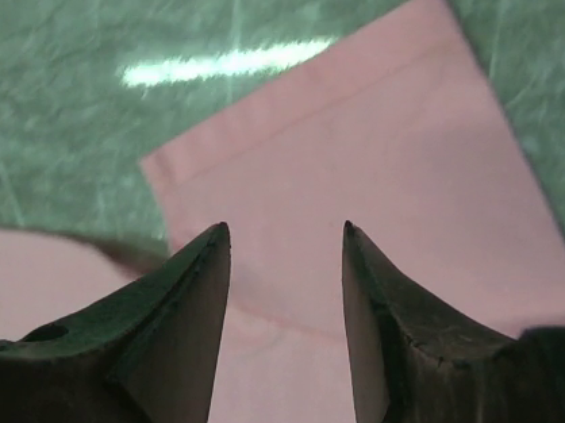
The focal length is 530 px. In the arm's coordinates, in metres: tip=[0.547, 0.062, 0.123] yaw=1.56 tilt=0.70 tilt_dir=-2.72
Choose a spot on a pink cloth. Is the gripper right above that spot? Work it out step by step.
Pink cloth: at (383, 135)
Where the gripper would land: (366, 158)
Offset right in the image: about 0.008 m
Offset up in the image: about 0.011 m
Image right, in the arm's axes = (cos(yaw), sin(yaw)) = (cos(1.56), sin(1.56)) = (0.011, 1.000)
Image up, in the arm's axes = (-sin(yaw), cos(yaw)) = (-1.000, 0.011)
Move = offset right * image right + offset up * image up = 0.008 * (0.011, 1.000) + 0.011 * (-1.000, 0.011) = (-0.011, 0.008) m
New position = tip + move = (0.547, 0.062) + (-0.011, 0.008) = (0.536, 0.070) m
Length of the move = sqrt((-0.011)^2 + 0.008^2) = 0.014 m
Lined up (within 0.02 m)? 0.014 < 0.02, so yes
